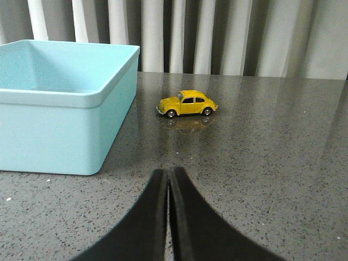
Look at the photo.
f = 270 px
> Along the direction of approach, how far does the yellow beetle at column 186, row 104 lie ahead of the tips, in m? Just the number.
0.350
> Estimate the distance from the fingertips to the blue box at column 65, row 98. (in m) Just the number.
0.187
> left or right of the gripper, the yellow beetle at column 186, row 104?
right
